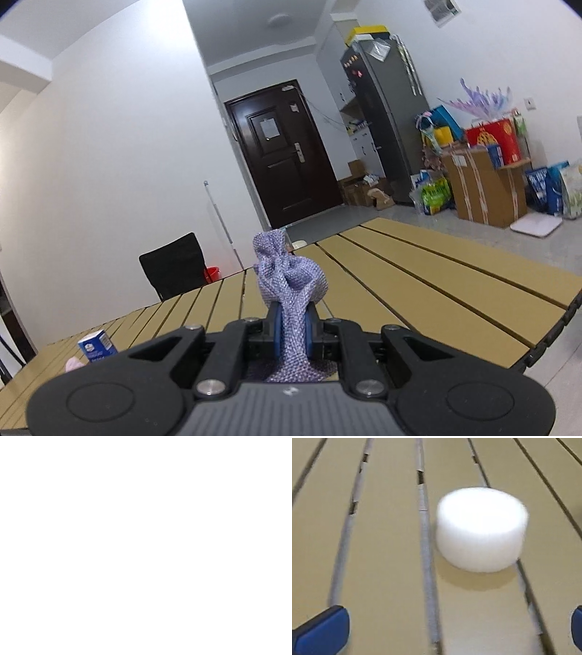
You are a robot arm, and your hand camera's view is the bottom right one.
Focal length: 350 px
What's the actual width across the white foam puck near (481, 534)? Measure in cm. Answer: Looks like 5.8 centimetres.
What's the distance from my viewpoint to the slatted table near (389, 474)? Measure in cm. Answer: Maybe 33.3 centimetres.
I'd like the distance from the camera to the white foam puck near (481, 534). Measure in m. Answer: Close to 0.212 metres.
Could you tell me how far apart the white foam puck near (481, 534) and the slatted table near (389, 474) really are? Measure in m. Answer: Roughly 0.157 metres.
